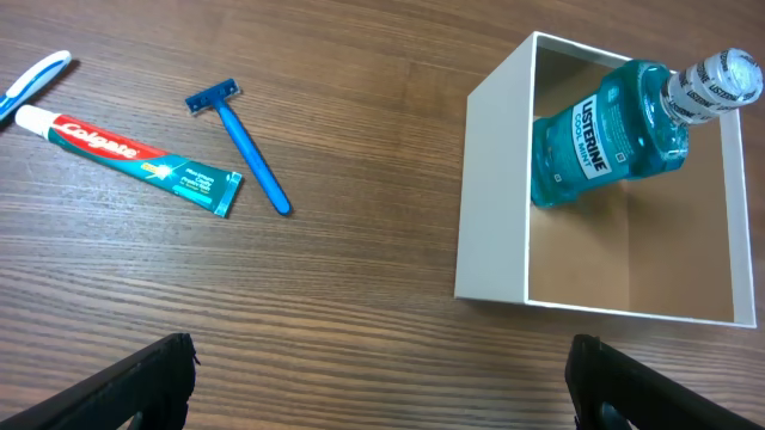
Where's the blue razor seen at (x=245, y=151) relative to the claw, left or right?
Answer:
Left.
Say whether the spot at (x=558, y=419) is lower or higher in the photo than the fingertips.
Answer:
Lower.
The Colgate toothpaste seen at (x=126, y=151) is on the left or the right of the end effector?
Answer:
Left.
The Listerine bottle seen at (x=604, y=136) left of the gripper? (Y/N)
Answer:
N.
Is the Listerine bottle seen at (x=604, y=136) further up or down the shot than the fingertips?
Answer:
Up.
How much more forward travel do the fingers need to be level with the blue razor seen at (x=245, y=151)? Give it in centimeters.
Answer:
21.2 centimeters.
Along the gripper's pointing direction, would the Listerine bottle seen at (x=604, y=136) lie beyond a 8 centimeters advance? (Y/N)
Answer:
Y.
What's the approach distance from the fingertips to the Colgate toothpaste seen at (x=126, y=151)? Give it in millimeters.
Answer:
190 millimeters.
